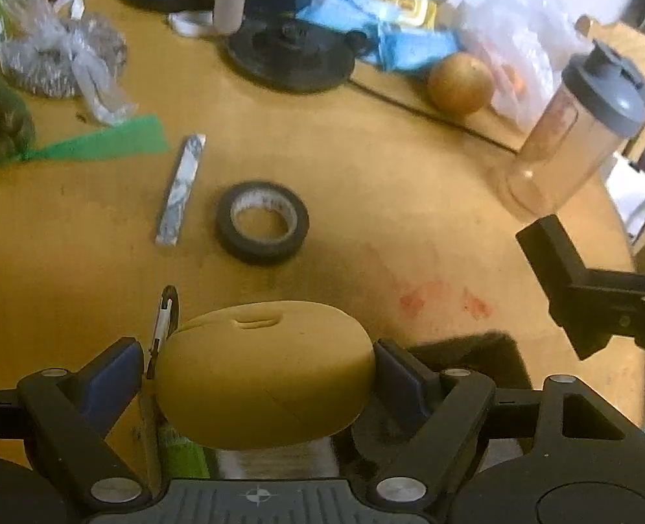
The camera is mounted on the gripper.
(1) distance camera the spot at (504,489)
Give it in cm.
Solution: about 6.3 cm
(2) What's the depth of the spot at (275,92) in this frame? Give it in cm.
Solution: about 41.7 cm
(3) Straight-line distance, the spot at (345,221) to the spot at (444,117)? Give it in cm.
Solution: about 18.4 cm
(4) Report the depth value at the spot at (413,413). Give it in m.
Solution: about 0.107 m
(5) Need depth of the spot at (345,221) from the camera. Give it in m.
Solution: about 0.358 m
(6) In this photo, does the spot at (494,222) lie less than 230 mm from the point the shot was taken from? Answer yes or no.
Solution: no
